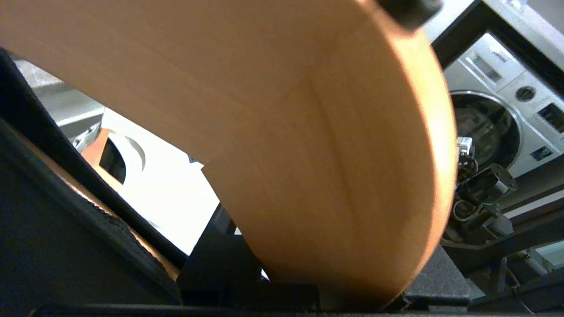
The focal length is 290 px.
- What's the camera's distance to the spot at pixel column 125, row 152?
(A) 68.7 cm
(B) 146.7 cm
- A
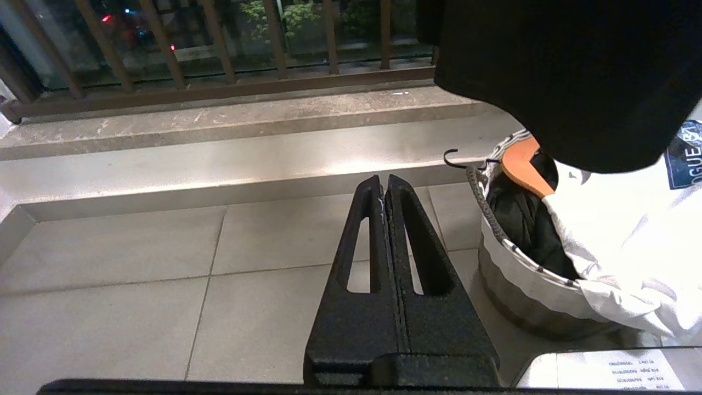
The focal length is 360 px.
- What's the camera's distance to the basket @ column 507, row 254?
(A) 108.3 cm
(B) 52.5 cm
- B
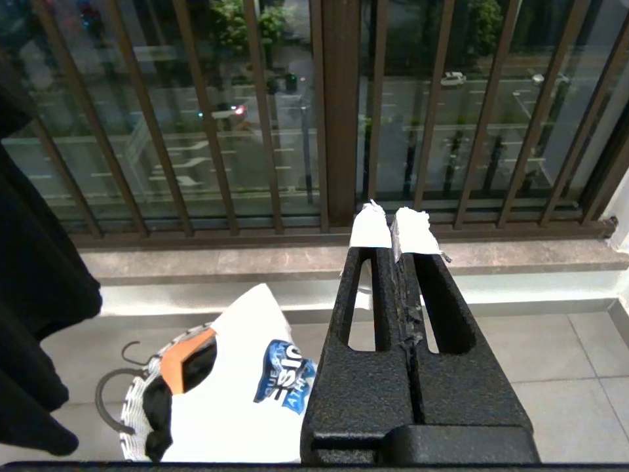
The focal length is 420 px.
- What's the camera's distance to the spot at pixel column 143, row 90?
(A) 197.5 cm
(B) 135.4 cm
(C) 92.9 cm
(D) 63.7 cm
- C
